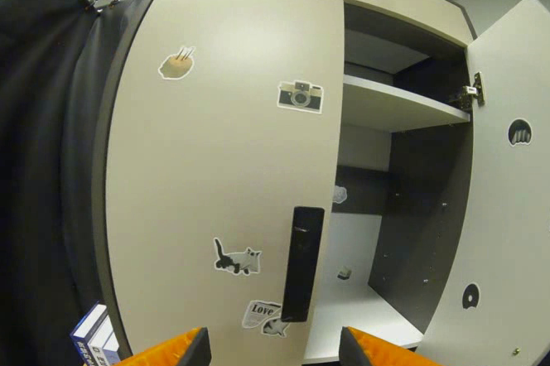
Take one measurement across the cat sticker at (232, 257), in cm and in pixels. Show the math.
Actual size ~ 5.0 cm
Edges: (216, 253), (259, 266)
Size in the image = sqrt((259 - 216)**2 + (266 - 253)**2) = 45 px
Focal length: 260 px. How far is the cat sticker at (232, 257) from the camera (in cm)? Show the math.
Depth = focal length * actual size / size in the image = 260 * 5.0 / 45 = 28.9 cm
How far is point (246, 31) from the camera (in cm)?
22.8
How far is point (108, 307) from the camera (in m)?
0.270
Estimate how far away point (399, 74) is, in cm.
49.9
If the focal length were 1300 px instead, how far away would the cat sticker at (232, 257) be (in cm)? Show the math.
Depth = focal length * actual size / size in the image = 1300 * 5.0 / 45 = 144.4 cm
